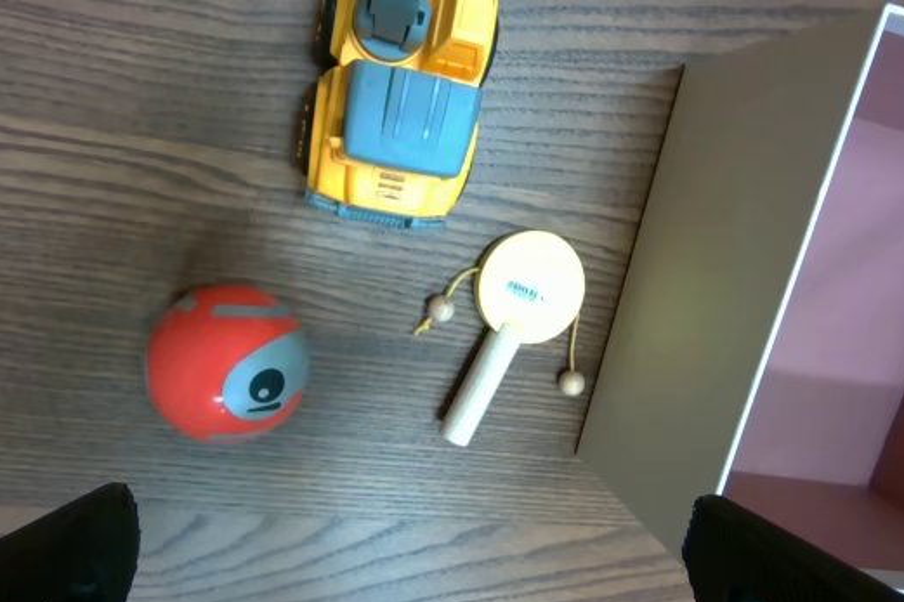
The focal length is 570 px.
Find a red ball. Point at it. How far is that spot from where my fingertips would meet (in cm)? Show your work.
Where the fingertips would meet: at (410, 513), depth ≈ 9.5 cm
Red ball: at (226, 353), depth ≈ 18.5 cm
Forward = object depth - fingertip depth = 18.5 - 9.5 = 9.0 cm
Right of the fingertips ≈ -6.1 cm
Down from the fingertips ≈ -2.1 cm
Straight-line distance = √(forward² + right² + down²) = √(9.0² + (-6.1)² + (-2.1)²) = 11.1 cm
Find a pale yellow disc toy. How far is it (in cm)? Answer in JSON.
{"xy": [530, 285], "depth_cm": 24.8}
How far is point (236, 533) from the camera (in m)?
0.260
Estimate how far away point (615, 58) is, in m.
0.241
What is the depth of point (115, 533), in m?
0.088
